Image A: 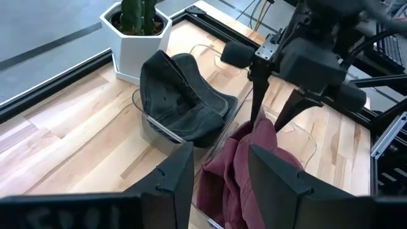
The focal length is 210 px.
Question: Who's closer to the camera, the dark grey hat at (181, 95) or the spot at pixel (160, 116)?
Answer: the spot at pixel (160, 116)

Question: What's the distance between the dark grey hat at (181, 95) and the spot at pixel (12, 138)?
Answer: 31.8 centimeters

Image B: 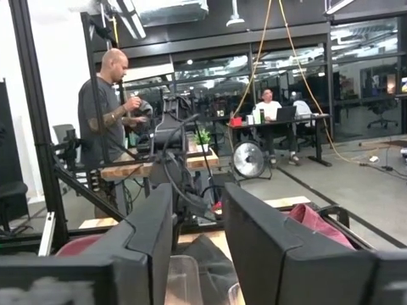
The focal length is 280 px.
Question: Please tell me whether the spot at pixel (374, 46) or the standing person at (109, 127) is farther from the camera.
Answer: the spot at pixel (374, 46)

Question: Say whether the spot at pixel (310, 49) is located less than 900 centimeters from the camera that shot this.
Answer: yes

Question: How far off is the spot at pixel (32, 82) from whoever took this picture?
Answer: 67.4 centimeters

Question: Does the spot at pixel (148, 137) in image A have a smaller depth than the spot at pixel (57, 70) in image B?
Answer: yes

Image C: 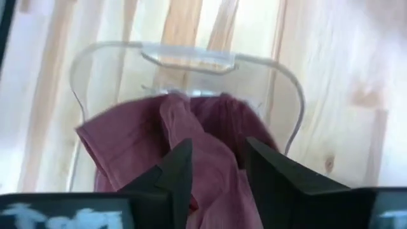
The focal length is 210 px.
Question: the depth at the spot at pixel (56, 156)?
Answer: 27.2 centimeters

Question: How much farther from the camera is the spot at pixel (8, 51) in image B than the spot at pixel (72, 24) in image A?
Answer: 130.2 centimeters

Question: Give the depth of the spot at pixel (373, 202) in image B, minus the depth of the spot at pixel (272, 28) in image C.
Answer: 281.9 centimeters

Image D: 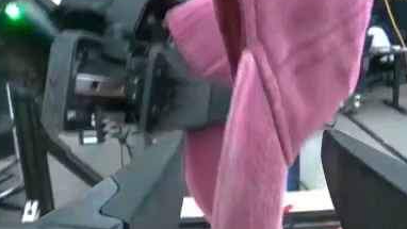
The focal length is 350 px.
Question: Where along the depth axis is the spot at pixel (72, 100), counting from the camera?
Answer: 19.0 centimeters

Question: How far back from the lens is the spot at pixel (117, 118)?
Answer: 22.8 centimeters

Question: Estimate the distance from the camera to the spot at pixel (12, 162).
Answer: 315.4 centimeters

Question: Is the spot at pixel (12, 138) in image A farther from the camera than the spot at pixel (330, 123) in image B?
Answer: no

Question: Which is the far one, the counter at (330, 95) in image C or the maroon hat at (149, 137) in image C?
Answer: the counter

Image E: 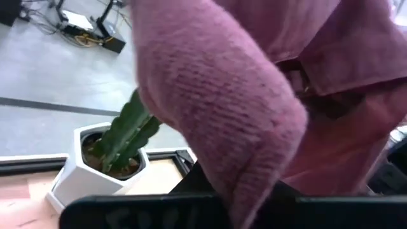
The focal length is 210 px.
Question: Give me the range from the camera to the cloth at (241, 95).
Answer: 6.2 centimeters

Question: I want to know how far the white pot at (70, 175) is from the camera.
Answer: 32.1 centimeters

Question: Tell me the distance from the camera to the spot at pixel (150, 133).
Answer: 34.6 centimeters

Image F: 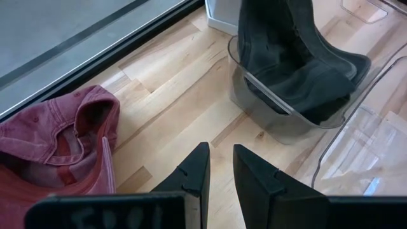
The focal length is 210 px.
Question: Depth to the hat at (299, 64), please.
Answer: 33.3 centimeters

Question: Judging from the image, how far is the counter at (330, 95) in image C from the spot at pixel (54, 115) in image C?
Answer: 34.4 centimeters

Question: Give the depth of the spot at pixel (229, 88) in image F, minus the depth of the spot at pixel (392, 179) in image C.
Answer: 15.3 centimeters

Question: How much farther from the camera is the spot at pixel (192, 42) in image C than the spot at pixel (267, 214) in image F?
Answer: 18.8 centimeters

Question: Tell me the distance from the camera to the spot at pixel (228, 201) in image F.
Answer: 28.6 centimeters

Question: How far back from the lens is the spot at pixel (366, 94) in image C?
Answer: 21.8 centimeters

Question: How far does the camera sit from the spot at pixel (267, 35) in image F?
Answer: 29.0 centimeters

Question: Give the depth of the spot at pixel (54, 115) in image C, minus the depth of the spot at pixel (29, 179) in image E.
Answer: -10.2 centimeters

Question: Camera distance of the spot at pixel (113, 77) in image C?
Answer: 26.6 centimeters

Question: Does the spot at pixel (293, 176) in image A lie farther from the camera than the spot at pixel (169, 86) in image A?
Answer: no

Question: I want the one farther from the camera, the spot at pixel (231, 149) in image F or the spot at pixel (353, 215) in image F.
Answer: the spot at pixel (231, 149) in image F

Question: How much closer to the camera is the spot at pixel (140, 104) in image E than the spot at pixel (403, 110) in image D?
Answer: 404.9 centimeters

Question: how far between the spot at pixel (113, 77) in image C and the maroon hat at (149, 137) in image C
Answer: 12.3 centimeters

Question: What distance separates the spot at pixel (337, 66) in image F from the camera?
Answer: 31.1 centimeters

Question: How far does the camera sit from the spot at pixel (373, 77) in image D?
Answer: 477.5 centimeters

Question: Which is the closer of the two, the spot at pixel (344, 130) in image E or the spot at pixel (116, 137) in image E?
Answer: the spot at pixel (344, 130) in image E

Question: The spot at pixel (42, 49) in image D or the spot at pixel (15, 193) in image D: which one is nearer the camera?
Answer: the spot at pixel (42, 49) in image D

